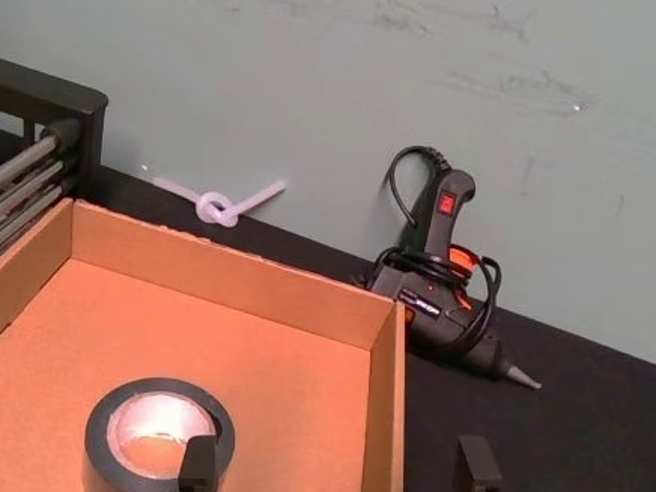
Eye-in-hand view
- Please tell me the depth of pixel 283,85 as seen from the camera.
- Depth: 385 millimetres.
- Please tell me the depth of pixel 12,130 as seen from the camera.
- Depth: 406 millimetres.
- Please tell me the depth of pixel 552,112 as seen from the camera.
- Depth: 360 millimetres.
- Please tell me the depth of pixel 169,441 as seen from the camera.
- Depth: 260 millimetres.
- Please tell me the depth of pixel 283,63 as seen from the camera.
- Depth: 378 millimetres.
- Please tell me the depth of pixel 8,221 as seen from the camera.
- Depth: 287 millimetres.
